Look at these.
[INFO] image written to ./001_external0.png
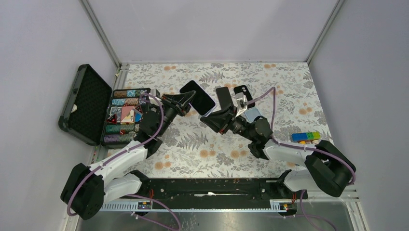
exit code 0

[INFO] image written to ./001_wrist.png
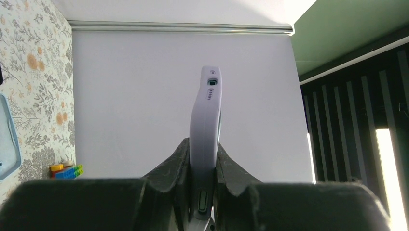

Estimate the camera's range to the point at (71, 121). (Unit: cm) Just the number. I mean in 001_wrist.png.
69.9
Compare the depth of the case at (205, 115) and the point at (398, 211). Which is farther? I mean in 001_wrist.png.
point at (398, 211)
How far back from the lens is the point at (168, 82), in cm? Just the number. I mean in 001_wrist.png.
83.9
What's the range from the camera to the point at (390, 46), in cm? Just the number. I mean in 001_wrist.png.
148.5
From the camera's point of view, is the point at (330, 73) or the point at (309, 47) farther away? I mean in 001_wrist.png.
point at (330, 73)
